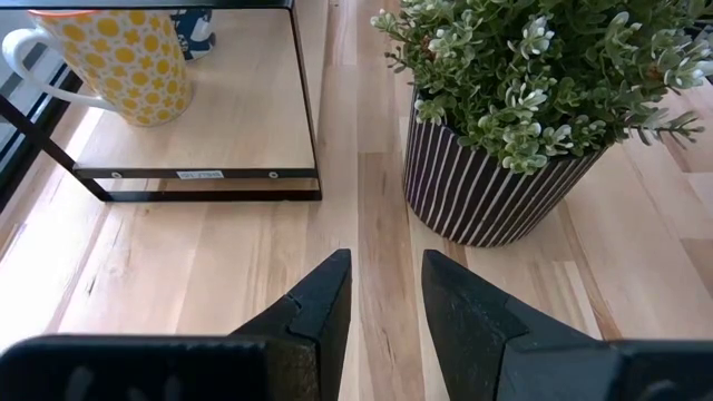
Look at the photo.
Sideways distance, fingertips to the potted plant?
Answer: 7.6 cm to the right
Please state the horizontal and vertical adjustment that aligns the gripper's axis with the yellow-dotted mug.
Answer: 18.4 cm to the left; 7.5 cm up
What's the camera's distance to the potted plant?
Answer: 16.4 cm
